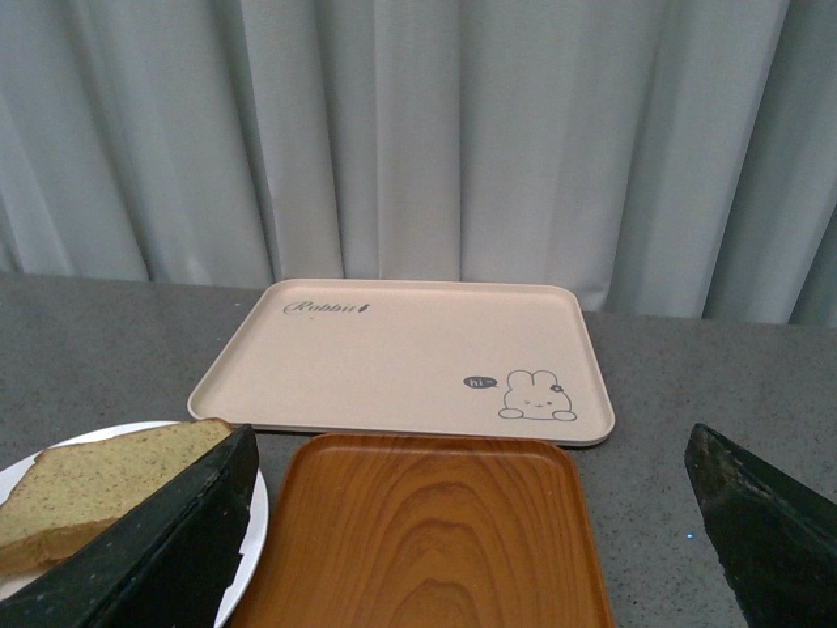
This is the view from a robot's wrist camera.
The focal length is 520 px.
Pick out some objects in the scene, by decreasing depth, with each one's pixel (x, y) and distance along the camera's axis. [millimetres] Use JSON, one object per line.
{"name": "gray curtain", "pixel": [662, 157], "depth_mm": 548}
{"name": "pink rabbit tray", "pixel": [461, 359], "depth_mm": 537}
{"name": "brown wooden tray", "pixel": [365, 530], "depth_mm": 365}
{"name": "bread slice", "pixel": [71, 495], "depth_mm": 321}

